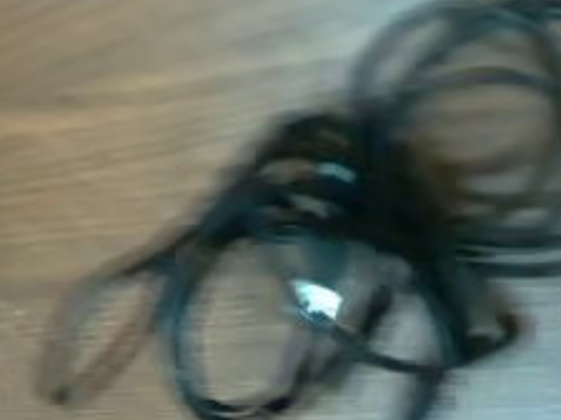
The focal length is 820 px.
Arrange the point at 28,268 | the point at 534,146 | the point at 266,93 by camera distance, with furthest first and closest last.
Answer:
1. the point at 28,268
2. the point at 266,93
3. the point at 534,146

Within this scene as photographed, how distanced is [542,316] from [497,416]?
4.3 centimetres

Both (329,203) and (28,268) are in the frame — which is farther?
(28,268)

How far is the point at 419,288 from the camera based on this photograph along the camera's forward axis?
297 millimetres

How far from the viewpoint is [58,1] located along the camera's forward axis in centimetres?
30.8

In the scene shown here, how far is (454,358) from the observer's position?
0.989 feet

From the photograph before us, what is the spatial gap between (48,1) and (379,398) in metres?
0.199

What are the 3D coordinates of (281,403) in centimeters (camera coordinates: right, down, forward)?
(0.0, 7.8, 32.6)

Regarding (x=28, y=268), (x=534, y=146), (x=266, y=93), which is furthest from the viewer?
(x=28, y=268)

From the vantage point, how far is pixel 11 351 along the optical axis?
0.356 m

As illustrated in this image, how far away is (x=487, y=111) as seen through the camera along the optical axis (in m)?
0.276

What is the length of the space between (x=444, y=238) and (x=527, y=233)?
2.8cm

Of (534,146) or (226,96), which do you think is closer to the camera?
(534,146)

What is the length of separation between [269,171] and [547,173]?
9.7 cm

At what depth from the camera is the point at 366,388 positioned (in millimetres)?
314

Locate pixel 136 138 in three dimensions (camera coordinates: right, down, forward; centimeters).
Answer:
(-5.6, -2.8, 31.4)

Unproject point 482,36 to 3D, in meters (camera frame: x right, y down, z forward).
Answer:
(0.066, -0.057, 0.271)

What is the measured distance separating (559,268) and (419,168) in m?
0.059

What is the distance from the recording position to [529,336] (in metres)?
0.292

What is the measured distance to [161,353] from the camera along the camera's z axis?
13.21 inches

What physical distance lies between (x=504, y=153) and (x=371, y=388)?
0.103m

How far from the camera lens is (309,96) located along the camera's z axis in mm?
291

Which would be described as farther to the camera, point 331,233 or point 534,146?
point 331,233
